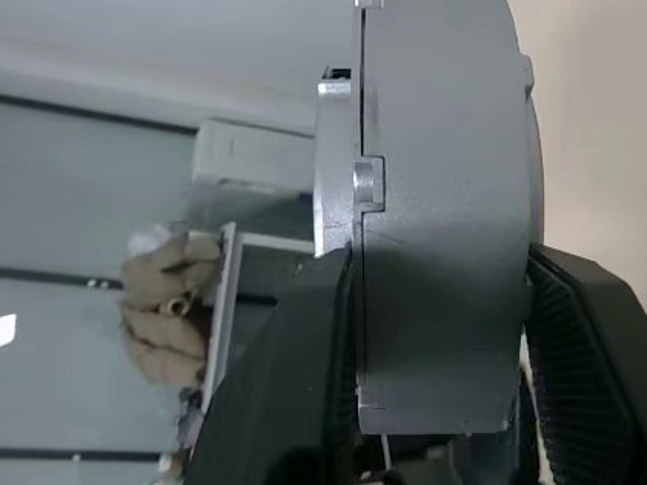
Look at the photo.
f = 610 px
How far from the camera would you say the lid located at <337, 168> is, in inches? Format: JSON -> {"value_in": 4}
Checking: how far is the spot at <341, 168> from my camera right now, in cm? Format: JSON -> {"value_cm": 10}
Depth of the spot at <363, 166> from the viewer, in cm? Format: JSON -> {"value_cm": 9}
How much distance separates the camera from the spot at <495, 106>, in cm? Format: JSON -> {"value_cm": 9}
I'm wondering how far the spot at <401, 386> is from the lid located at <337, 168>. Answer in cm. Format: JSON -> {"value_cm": 4}
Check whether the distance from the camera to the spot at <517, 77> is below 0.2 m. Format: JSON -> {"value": true}
